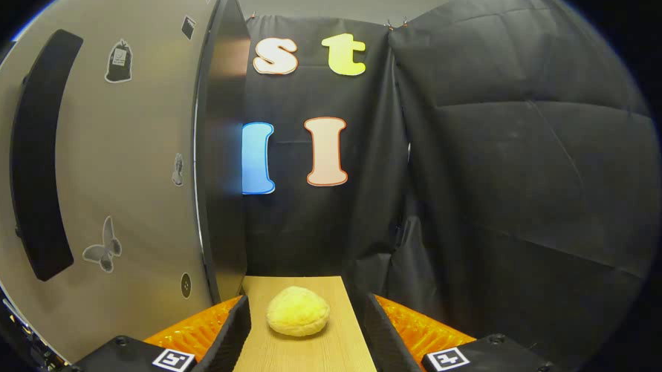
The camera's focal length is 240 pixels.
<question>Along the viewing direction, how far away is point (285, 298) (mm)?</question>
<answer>Approx. 492 mm</answer>
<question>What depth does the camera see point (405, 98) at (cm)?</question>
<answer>Approx. 80.7 cm</answer>
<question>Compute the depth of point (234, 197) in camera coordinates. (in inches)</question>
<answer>Approx. 20.7 in</answer>
